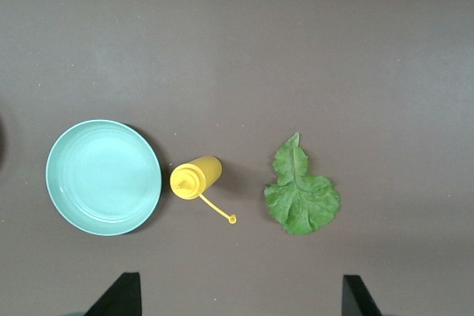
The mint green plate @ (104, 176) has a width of 8 inches.
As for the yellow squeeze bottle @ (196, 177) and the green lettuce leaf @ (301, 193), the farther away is the green lettuce leaf.
